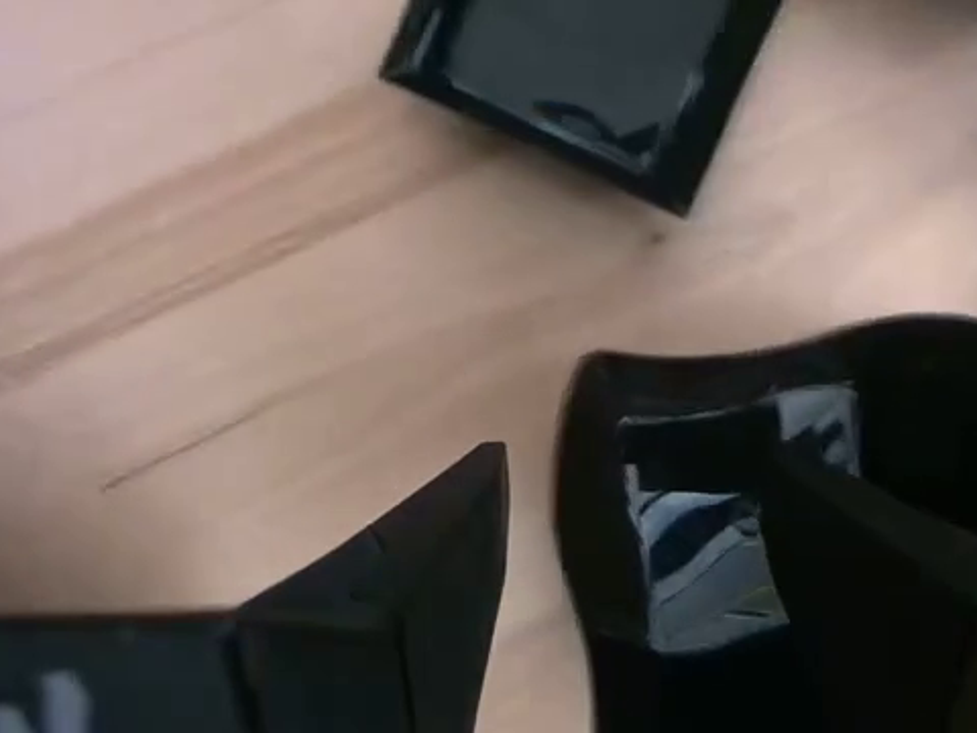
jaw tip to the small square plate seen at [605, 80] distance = 8 centimeters
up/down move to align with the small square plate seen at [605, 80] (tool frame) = up: 6 centimeters
